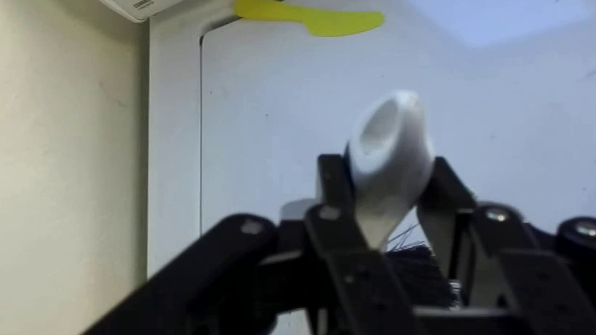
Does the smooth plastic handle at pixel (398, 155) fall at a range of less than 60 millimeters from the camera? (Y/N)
N
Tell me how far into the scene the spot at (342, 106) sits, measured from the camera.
418 millimeters
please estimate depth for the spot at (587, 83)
312 millimeters
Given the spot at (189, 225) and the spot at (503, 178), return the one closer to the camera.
the spot at (503, 178)
